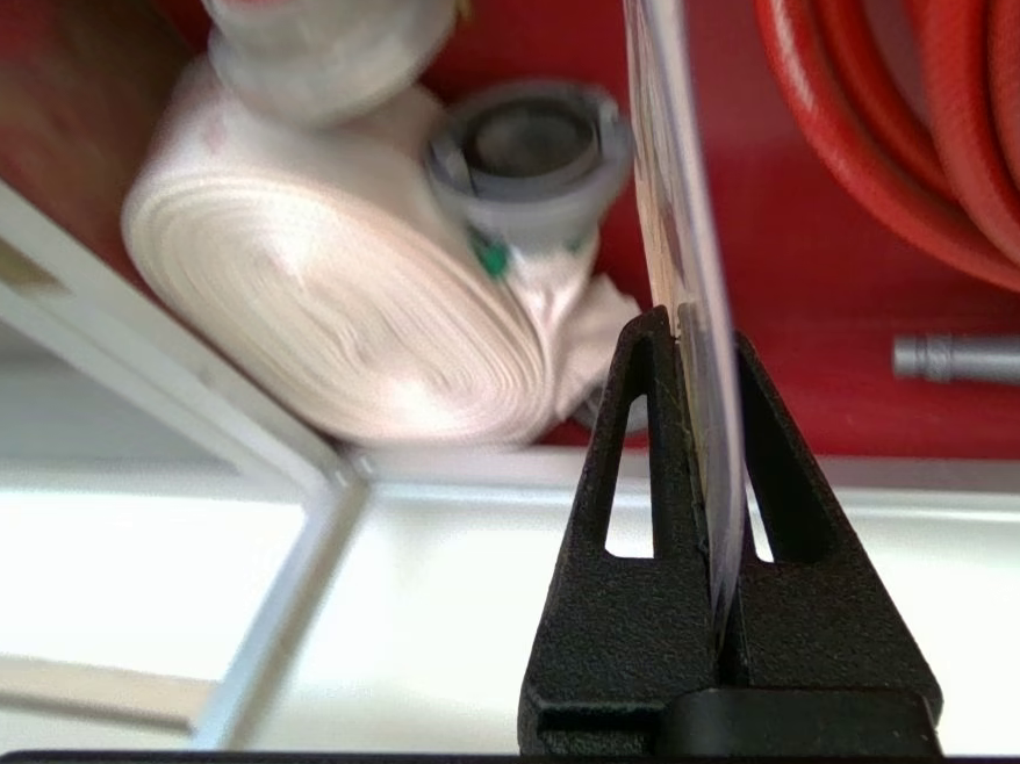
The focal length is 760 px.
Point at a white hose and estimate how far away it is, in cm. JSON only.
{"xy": [297, 247], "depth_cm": 39.2}
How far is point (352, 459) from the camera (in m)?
0.570
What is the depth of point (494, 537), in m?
0.513
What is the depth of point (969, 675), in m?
0.403
